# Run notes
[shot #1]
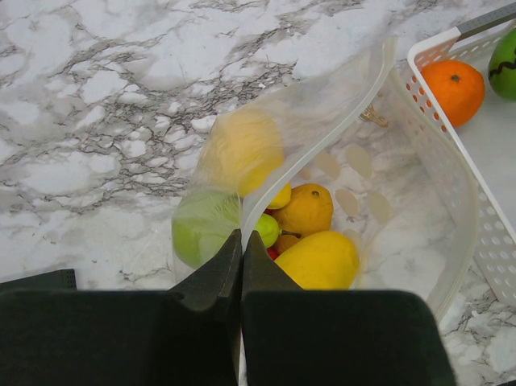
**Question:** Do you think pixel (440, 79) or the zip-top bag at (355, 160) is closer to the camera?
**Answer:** pixel (440, 79)

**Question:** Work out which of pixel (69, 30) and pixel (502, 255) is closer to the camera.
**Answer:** pixel (502, 255)

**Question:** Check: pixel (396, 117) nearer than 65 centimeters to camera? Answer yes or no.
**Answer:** Yes.

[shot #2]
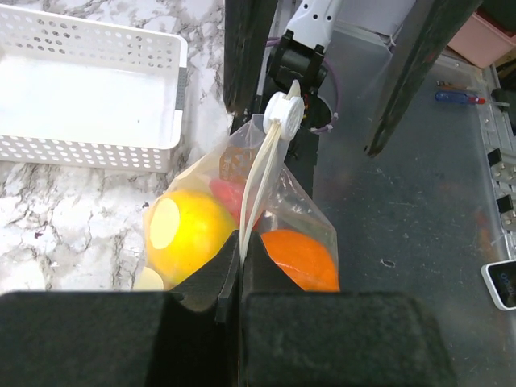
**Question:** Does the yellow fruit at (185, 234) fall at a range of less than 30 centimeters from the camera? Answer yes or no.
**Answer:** Yes.

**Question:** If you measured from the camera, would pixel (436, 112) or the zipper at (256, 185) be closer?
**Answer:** zipper at (256, 185)

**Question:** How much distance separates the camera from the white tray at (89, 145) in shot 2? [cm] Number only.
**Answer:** 39.1

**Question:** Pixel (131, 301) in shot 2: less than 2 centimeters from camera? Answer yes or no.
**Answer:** No.

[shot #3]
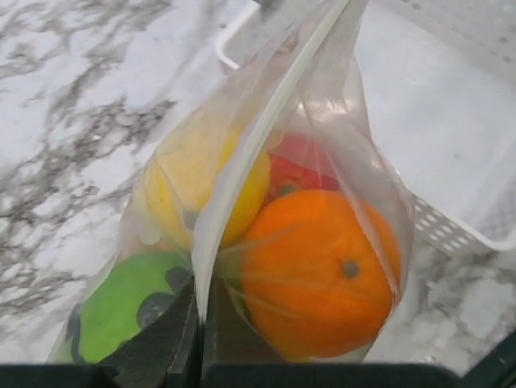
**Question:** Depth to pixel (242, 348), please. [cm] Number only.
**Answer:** 8.4

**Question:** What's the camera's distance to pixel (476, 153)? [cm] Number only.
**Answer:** 45.3

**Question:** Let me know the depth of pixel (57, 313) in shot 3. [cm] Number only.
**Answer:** 40.4

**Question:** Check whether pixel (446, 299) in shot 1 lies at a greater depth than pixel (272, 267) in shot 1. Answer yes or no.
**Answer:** Yes.

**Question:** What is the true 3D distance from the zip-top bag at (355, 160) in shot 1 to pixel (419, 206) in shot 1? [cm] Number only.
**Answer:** 9.1

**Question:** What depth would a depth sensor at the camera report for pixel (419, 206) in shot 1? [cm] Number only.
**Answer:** 36.5

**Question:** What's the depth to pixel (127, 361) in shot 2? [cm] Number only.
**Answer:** 2.9

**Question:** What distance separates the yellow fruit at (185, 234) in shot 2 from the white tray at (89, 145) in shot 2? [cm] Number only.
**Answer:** 29.7

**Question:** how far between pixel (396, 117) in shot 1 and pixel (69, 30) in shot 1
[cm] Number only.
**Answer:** 43.9

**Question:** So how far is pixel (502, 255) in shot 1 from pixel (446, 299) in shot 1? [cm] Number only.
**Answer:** 7.4

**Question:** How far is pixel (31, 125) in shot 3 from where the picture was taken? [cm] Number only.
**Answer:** 47.0

